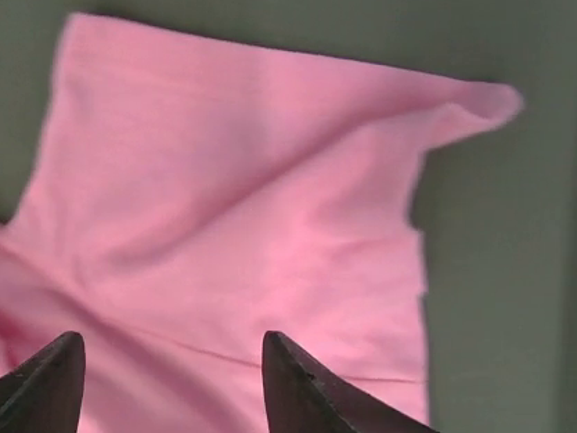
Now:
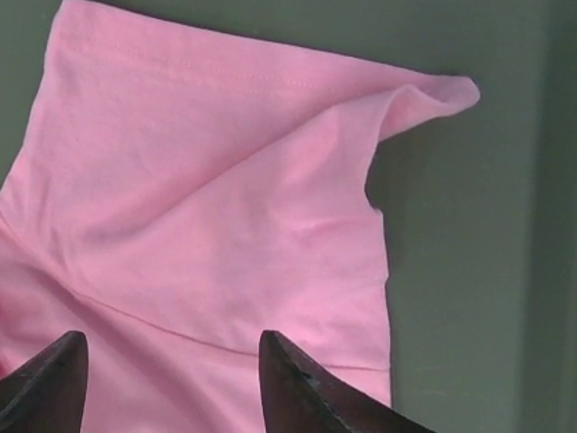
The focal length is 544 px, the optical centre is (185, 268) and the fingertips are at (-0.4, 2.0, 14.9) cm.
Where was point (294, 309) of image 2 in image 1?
[327, 324]
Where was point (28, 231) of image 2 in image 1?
[47, 256]
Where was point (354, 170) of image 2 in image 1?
[391, 187]
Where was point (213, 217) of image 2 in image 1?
[241, 236]
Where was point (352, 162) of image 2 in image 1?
[387, 178]
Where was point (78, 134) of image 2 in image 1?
[94, 155]
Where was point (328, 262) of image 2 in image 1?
[363, 278]
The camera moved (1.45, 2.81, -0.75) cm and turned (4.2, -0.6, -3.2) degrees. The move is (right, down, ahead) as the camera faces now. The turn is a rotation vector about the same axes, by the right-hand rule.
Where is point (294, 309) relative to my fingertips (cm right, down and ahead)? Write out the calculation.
In image 1: (327, 324)
Lens distortion: small
Corrected for the turn = (327, 324) rotated by (-4.2, 0.6, 3.2) degrees = (330, 373)
Disparity in y = 373 − 309 = 64 px
Pixels from centre = 373 − 268 = 105 px
Depth = (focal length × move down − pixels from centre × move ahead) ÷ disparity = (544 × 2.81 − 105 × (-0.75)) ÷ 64 = (1528.64 − (-78.75)) ÷ 64 = 1607.39 ÷ 64 = 25.1 cm
Right of the camera = (x − centre x) × depth ÷ focal length = (294 − 185) × 25.1 ÷ 544 = 5.0 cm
Down from the camera = (y − centre y) × depth ÷ focal length = (309 − 268) × 25.1 ÷ 544 = 1.9 cm
Offset = (right, down, depth) − fingertips = (5.0, 1.9, 25.1) − (-0.4, 2.0, 14.9) = (5.4, -0.1, 10.2) cm
Between the fingers? no
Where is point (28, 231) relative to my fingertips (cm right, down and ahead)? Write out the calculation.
In image 1: (47, 256)
Lens distortion: small
Corrected for the turn = (47, 256) rotated by (-4.2, 0.6, 3.2) degrees = (53, 288)
Disparity in y = 288 − 231 = 57 px
Pixels from centre = 288 − 268 = 20 px
Depth = (focal length × move down − pixels from centre × move ahead) ÷ disparity = (544 × 2.81 − 20 × (-0.75)) ÷ 57 = (1528.64 − (-15)) ÷ 57 = 1543.64 ÷ 57 = 27.1 cm
Right of the camera = (x − centre x) × depth ÷ focal length = (28 − 185) × 27.1 ÷ 544 = -7.8 cm
Down from the camera = (y − centre y) × depth ÷ focal length = (231 − 268) × 27.1 ÷ 544 = -1.8 cm
Offset = (right, down, depth) − fingertips = (-7.8, -1.8, 27.1) − (-0.4, 2.0, 14.9) = (-7.4, -3.8, 12.2) cm
Between the fingers? no
